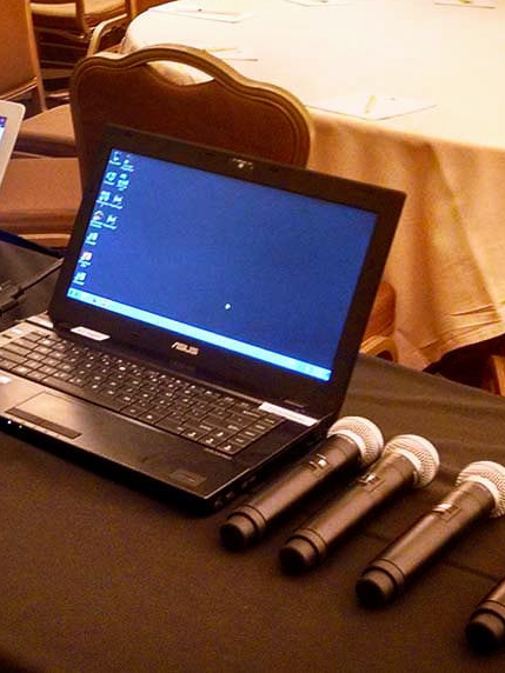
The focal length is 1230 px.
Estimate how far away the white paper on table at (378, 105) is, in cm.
244.5
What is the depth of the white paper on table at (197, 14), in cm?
322.9
